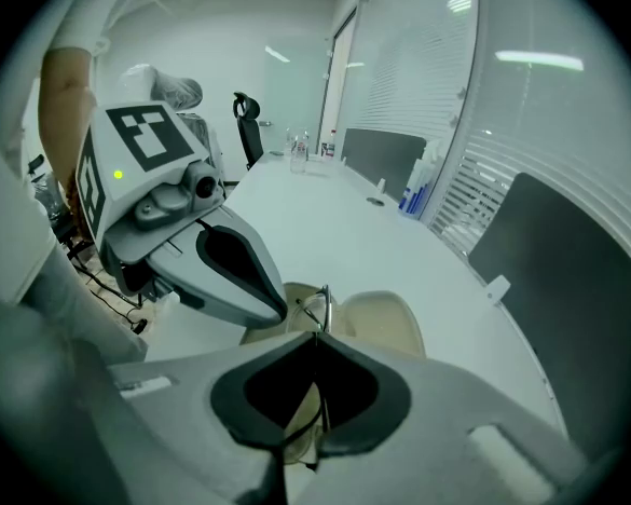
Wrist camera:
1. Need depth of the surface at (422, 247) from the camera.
Around 364 millimeters.
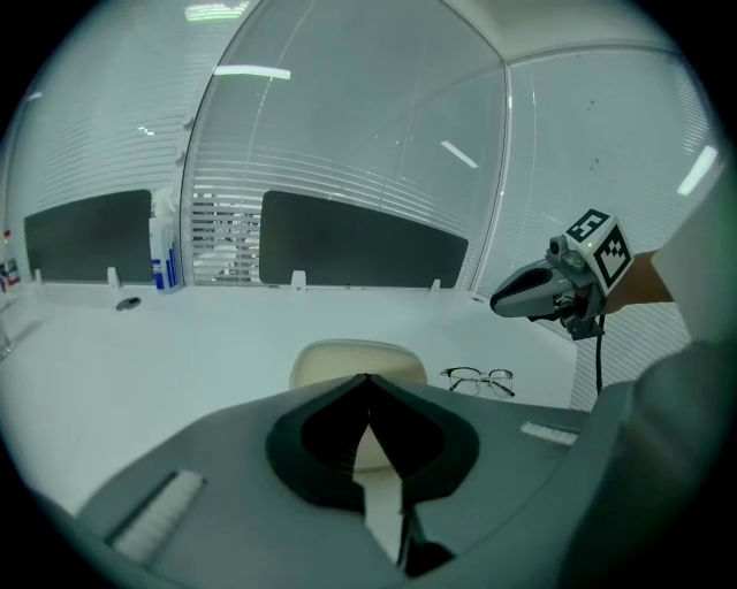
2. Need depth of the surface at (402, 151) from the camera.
Around 478 millimeters.
